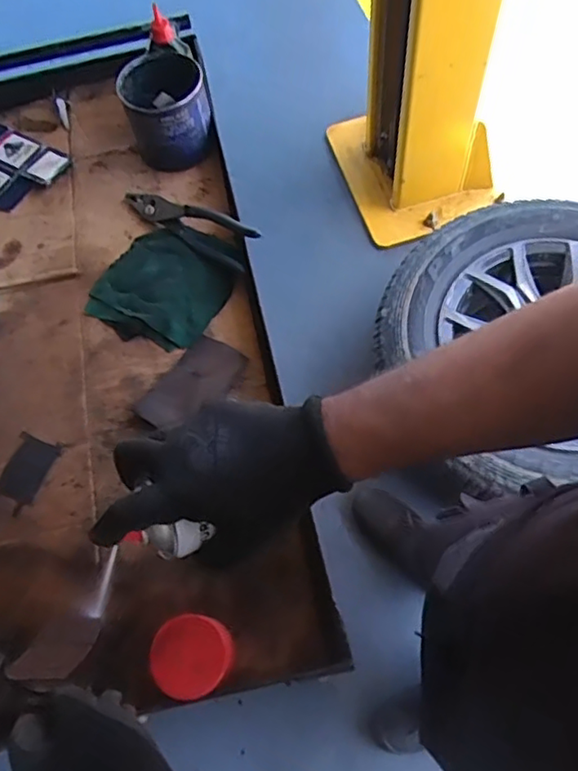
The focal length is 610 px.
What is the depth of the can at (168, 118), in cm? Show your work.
Endpoints: (166, 50), (166, 172)
Actual size ~ 14.9 cm
Apparent size = 172 - 50 = 122 px
Depth = focal length * actual size / apparent size = 610 * 14.9 / 122 = 74.5 cm
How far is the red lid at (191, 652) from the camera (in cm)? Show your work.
Endpoints: (191, 613), (191, 701)
Actual size ~ 7.5 cm
Apparent size = 701 - 613 = 88 px
Depth = focal length * actual size / apparent size = 610 * 7.5 / 88 = 52.0 cm
